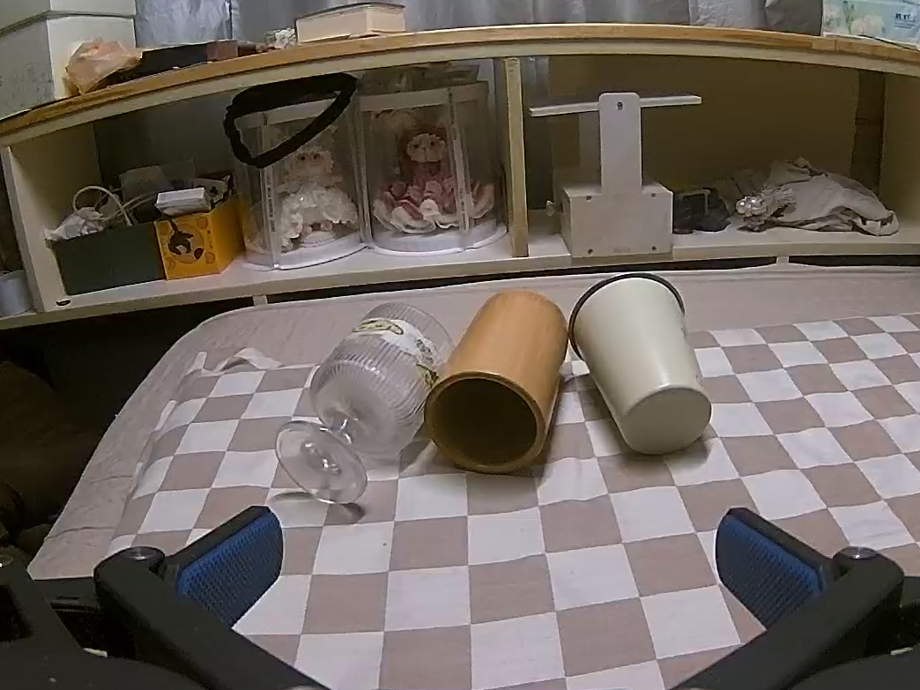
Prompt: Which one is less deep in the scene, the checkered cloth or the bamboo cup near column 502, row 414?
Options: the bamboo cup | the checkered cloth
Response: the checkered cloth

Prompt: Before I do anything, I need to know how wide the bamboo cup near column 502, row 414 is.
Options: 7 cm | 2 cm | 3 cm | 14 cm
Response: 7 cm

